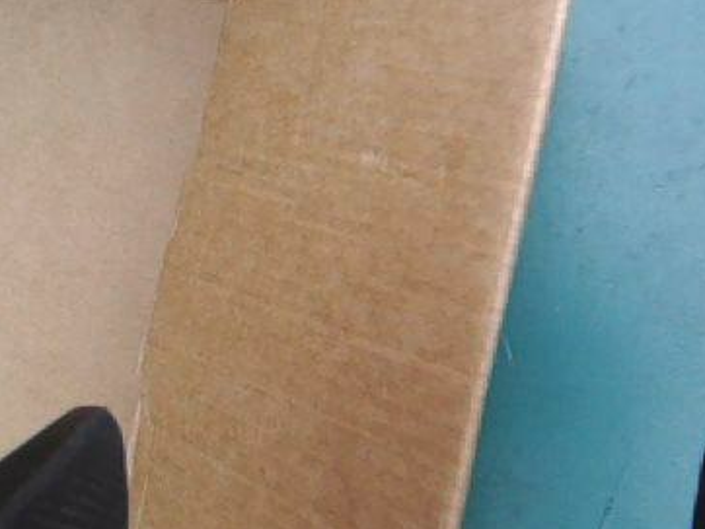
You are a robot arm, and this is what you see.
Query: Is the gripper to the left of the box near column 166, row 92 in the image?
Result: No
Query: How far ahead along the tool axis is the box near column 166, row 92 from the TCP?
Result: Roughly 204 mm
